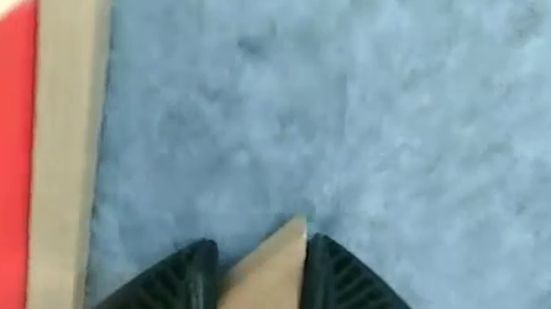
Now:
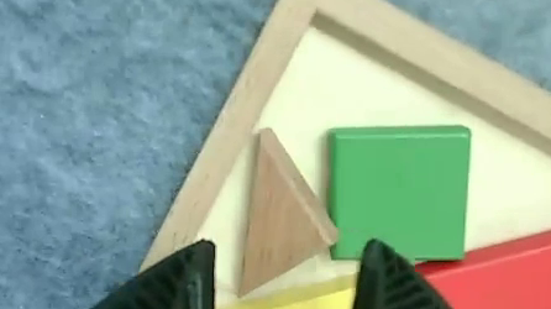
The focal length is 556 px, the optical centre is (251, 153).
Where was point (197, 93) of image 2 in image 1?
out of view
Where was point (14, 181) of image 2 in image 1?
out of view
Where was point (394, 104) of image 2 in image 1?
out of view
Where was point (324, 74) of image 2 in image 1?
out of view
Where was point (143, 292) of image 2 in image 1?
on the gripper
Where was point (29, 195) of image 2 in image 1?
out of view
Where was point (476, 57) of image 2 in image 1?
out of view
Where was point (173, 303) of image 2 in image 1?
on the gripper
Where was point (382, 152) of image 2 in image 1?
out of view
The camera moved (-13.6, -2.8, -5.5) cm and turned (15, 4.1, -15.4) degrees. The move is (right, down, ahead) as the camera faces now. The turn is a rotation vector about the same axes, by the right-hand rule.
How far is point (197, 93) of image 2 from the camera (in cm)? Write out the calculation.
Match in image 1: out of view, so can't triangulate
Depth ≈ 15.1 cm
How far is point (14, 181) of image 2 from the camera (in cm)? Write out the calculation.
Match in image 1: out of view, so can't triangulate
Depth ≈ 15.9 cm
